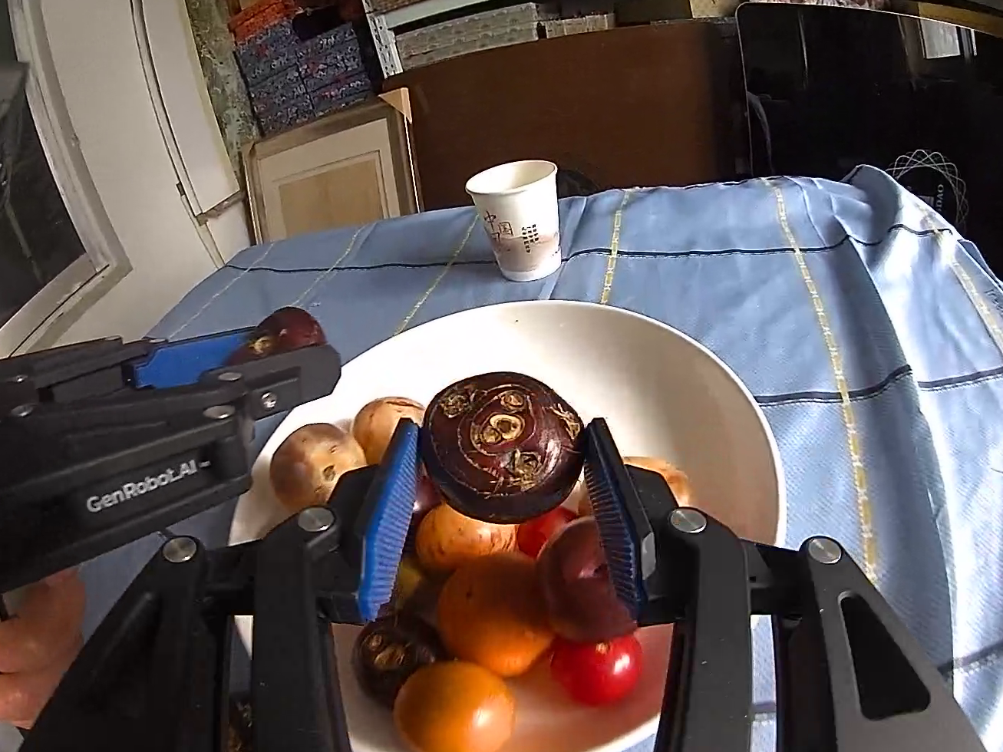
breadth of the paper cup: 2.3in.
the white plate at [669, 399] to the red tomato at [597, 673] dist: 5.7in.
est. length of the paper cup: 4.0in.
distant one of the red tomato at [597, 673], the white plate: The white plate.
